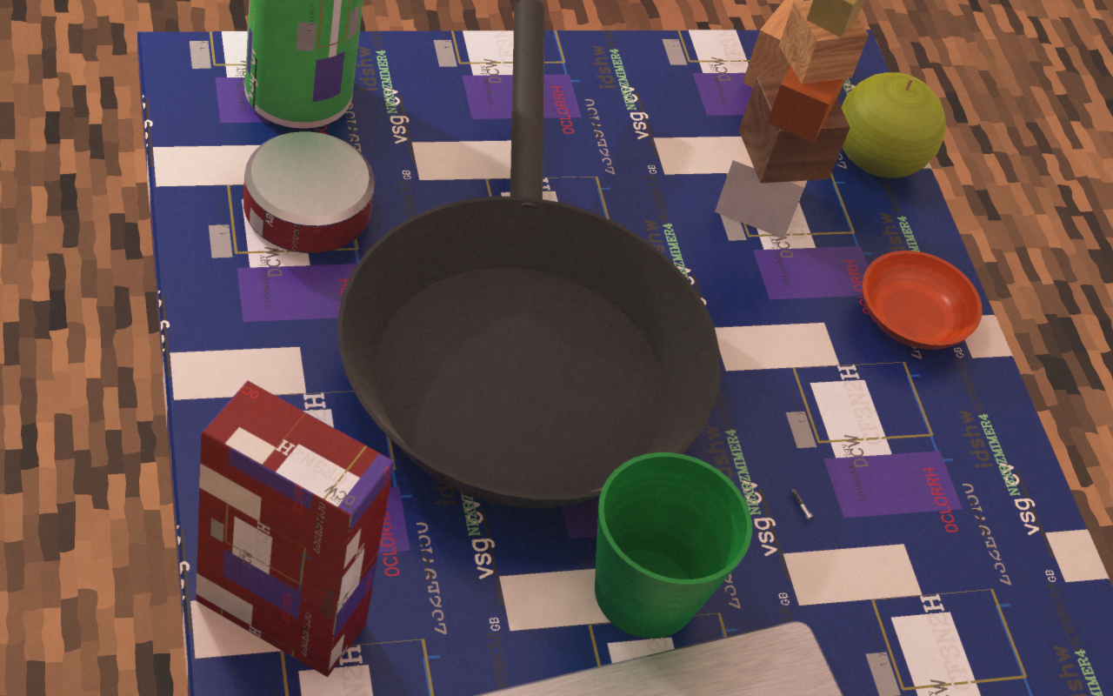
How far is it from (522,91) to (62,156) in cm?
120.7

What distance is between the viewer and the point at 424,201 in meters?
1.243

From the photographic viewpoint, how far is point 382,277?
1.157 meters

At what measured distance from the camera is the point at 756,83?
1.225 meters

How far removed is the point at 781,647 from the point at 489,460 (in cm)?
20.9

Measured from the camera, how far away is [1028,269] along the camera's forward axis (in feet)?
8.053

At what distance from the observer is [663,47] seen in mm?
1385

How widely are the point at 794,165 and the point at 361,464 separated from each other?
0.453 metres

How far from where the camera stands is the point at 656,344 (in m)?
1.187

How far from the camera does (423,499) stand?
1.090 meters

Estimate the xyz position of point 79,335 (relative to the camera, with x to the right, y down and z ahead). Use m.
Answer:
(-0.556, -0.015, 2.118)

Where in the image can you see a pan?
(526, 332)

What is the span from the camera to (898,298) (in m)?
1.256

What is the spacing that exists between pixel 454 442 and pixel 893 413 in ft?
0.970

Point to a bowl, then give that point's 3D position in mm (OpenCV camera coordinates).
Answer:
[921,299], at (253, -33, 1259)

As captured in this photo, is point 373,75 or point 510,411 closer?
point 510,411

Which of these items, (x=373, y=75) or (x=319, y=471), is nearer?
(x=319, y=471)

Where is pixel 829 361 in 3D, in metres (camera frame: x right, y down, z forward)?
(0.182, 0.009, 1.214)

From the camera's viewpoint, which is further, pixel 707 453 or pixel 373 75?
pixel 373 75
